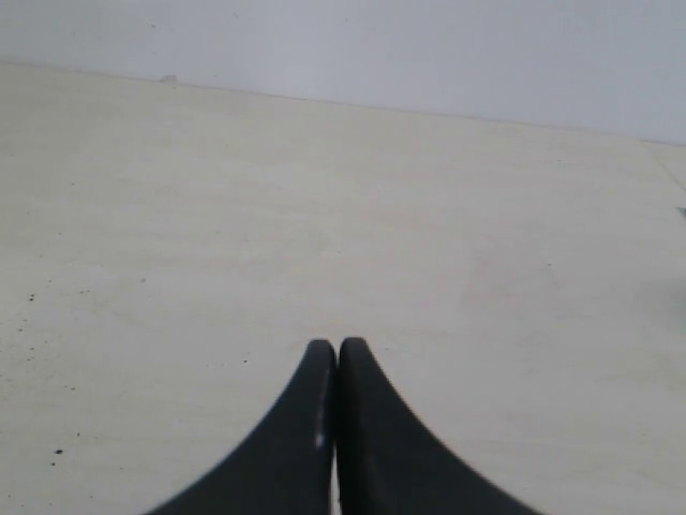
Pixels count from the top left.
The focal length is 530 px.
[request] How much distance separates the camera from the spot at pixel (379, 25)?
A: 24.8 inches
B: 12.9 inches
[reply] A
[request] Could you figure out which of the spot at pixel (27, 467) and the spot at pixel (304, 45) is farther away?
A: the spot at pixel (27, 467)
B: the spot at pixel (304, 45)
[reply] B
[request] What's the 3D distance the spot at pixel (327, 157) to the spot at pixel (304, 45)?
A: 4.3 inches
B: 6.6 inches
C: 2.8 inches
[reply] B
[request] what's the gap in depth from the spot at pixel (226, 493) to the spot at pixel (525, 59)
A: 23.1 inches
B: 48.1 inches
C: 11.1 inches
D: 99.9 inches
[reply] A
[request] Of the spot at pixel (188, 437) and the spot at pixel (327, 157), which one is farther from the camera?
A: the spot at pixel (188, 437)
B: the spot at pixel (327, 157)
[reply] B
